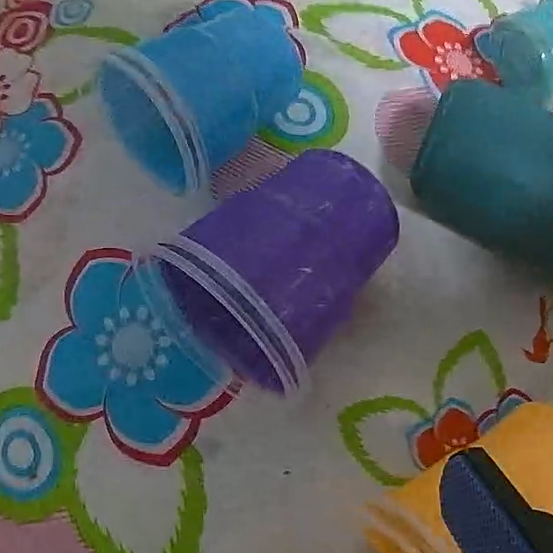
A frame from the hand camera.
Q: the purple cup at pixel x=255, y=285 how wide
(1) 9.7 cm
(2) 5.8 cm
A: (2)
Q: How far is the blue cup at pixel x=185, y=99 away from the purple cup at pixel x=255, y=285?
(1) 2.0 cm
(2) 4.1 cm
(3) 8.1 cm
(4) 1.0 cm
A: (3)
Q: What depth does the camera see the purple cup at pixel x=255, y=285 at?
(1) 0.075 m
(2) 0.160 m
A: (2)
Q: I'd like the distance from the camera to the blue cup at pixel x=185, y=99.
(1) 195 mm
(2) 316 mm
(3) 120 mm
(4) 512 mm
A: (1)
